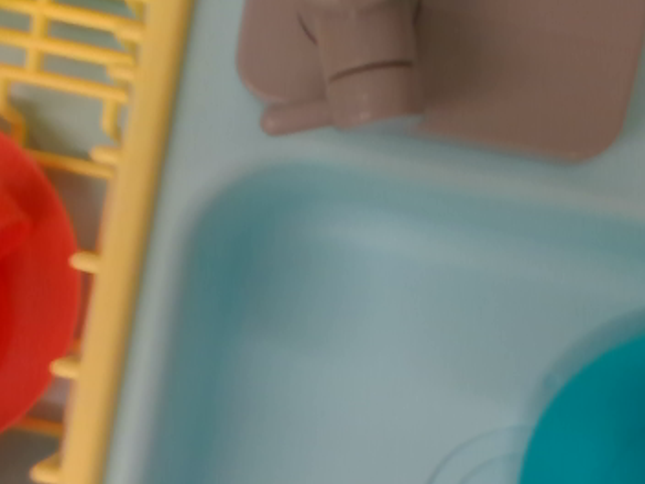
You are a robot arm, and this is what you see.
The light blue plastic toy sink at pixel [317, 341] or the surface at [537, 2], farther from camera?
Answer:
The light blue plastic toy sink at pixel [317, 341]
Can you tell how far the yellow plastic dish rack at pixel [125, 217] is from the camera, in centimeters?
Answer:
Roughly 25.4 cm
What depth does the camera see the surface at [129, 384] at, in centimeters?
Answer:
Roughly 25.8 cm
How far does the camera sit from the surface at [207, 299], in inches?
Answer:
Roughly 11.3 in
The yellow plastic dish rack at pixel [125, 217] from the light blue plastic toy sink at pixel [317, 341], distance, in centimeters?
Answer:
Roughly 8.5 cm
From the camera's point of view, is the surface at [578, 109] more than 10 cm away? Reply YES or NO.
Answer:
YES
